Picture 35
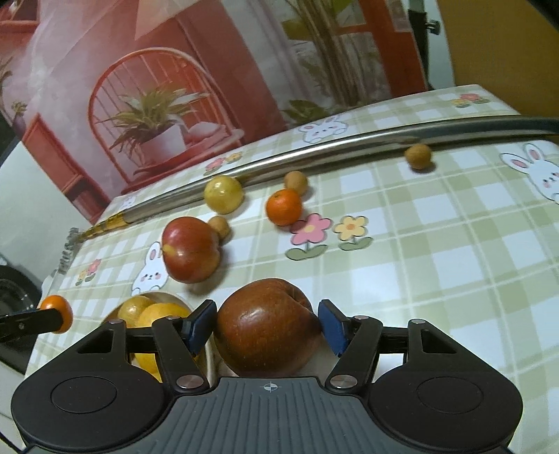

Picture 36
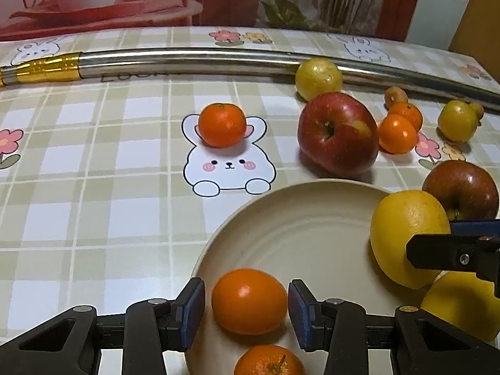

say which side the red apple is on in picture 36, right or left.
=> Right.
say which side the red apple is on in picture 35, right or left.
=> Left.
